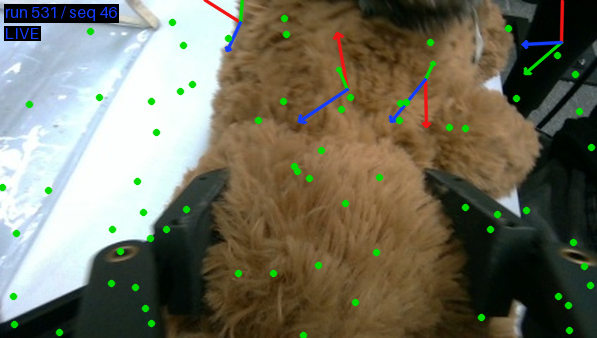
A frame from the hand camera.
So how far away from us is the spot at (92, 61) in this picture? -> 25.6 centimeters.
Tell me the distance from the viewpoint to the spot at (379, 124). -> 13.2 centimeters.
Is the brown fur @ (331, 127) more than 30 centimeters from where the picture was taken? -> Nope.
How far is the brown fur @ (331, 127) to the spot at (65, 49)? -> 26.6 centimeters.
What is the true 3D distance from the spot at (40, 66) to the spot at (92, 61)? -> 4.2 centimeters.
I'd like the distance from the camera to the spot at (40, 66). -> 25.2 centimeters.
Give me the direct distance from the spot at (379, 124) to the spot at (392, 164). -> 4.3 centimeters.
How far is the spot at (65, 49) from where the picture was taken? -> 26.0 centimeters.
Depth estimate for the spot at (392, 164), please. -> 9.3 centimeters.
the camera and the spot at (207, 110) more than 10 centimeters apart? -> Yep.
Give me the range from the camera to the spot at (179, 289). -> 7.0 centimeters.
